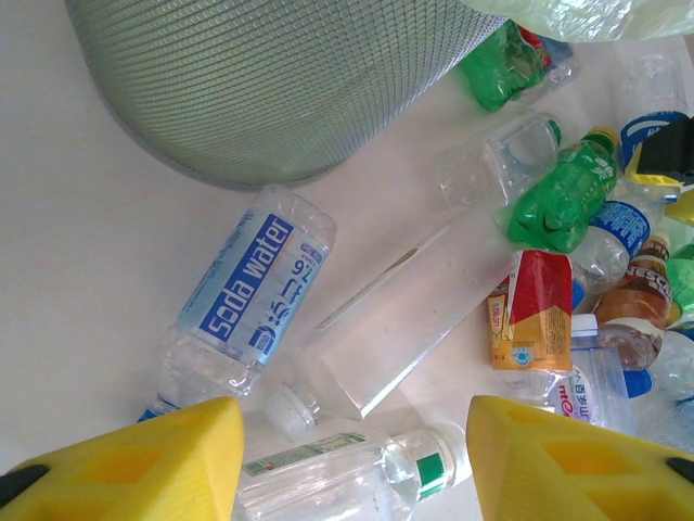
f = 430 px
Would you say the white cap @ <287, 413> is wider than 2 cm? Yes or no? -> Yes.
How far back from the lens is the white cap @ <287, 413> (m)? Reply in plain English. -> Seen from the camera, the white cap @ <287, 413> lies at a depth of 0.244 m.
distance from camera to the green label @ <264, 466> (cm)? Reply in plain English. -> The green label @ <264, 466> appears at a camera distance of 23.3 cm.
